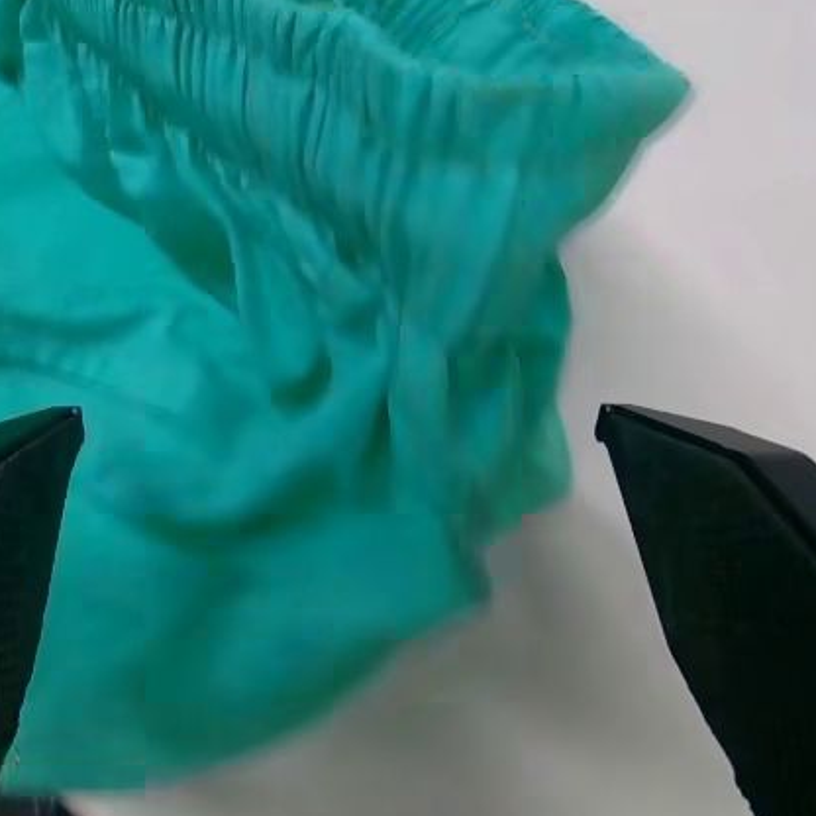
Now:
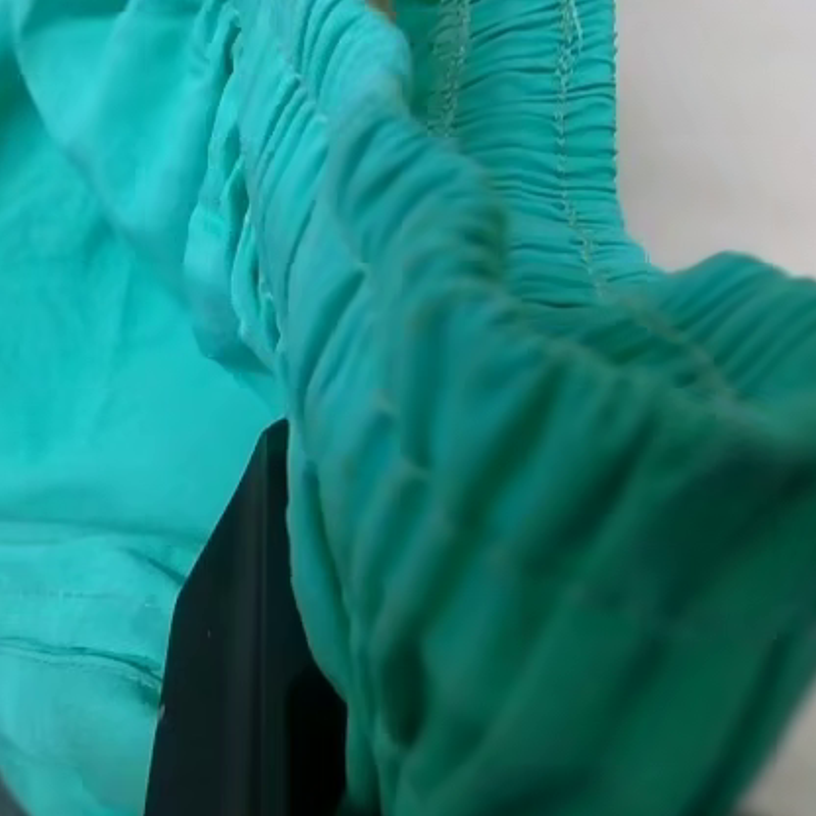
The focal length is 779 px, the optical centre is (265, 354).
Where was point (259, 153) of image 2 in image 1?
moved
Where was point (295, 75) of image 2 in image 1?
moved
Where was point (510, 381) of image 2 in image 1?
moved
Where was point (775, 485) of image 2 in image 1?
on the gripper
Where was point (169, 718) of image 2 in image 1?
on the gripper
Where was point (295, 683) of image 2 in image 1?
on the gripper
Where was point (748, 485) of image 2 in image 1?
on the gripper
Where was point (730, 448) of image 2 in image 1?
on the gripper
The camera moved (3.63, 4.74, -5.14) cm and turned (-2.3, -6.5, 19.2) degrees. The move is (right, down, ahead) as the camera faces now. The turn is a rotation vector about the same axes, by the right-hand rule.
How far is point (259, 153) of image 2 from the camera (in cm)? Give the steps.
Match in image 1: it moved, so can't triangulate
Estimated depth ≈ 8.5 cm
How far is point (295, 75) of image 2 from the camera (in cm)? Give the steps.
Match in image 1: it moved, so can't triangulate
Estimated depth ≈ 8.4 cm
